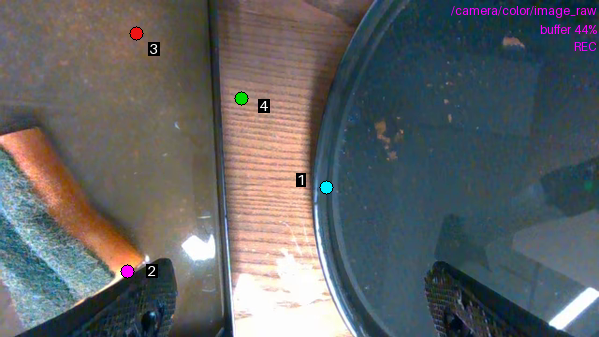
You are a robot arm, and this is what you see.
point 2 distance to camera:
17.1 centimeters
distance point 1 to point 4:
7.3 centimeters
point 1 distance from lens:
17.8 centimeters
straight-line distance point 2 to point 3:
13.2 centimeters
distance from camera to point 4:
18.1 centimeters
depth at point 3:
16.4 centimeters
